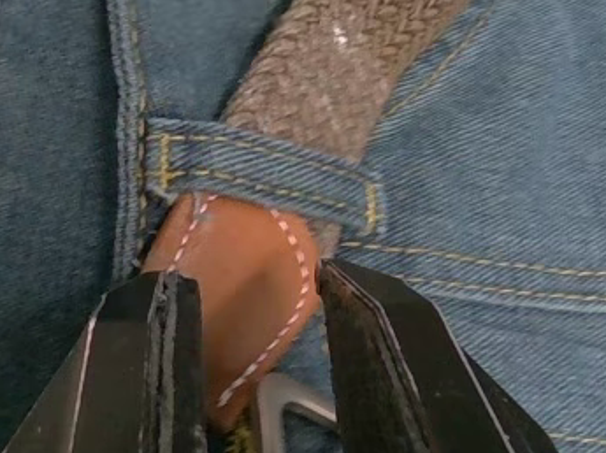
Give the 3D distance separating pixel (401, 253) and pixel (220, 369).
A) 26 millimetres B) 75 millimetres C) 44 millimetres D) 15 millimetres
C
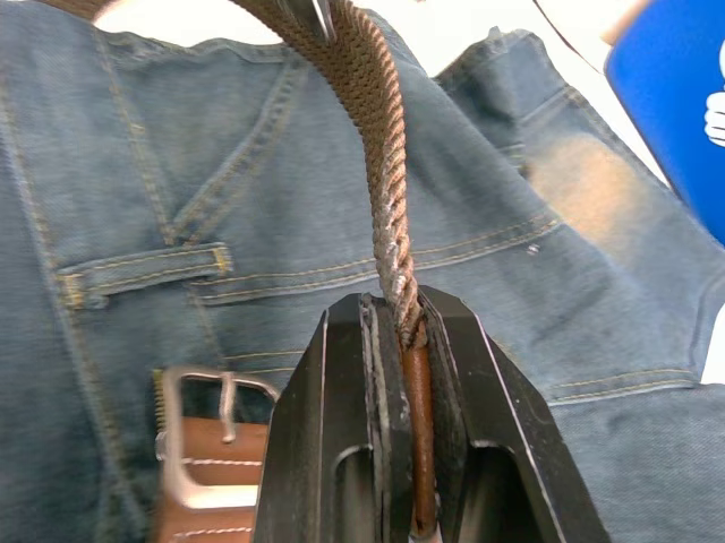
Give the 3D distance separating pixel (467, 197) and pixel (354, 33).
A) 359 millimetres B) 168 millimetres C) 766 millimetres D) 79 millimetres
B
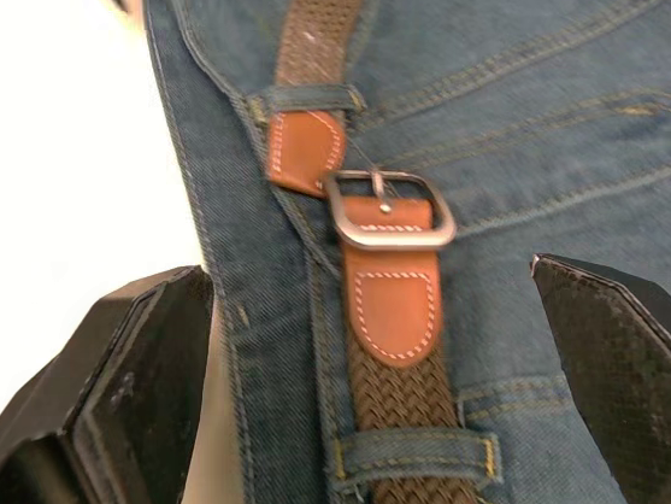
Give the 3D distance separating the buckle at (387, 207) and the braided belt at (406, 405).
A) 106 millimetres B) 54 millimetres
B
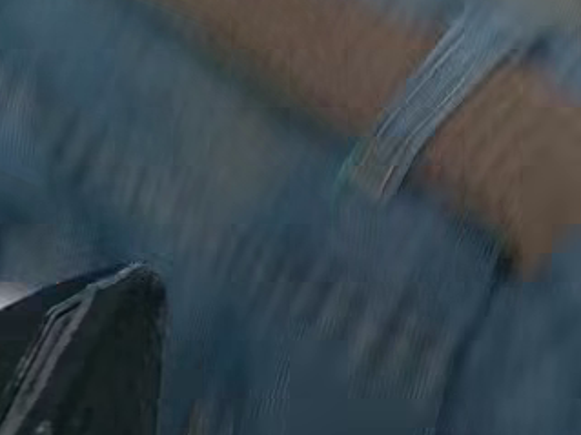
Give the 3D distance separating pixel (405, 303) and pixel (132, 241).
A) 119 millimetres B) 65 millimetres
B
